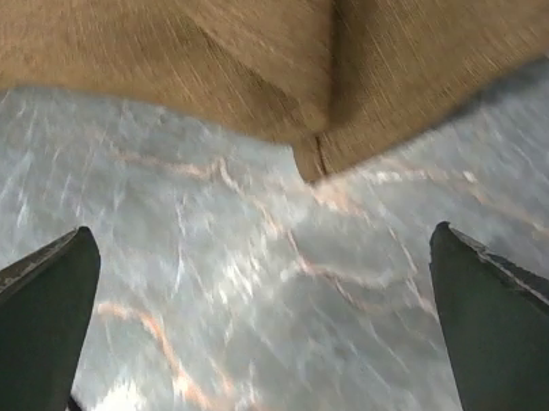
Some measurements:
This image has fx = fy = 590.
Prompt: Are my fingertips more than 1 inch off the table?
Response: yes

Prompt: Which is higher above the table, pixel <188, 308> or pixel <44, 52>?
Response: pixel <44, 52>

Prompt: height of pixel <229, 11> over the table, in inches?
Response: 1.5 inches

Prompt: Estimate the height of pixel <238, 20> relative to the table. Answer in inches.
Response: 1.5 inches

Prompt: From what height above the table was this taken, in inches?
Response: 7.5 inches

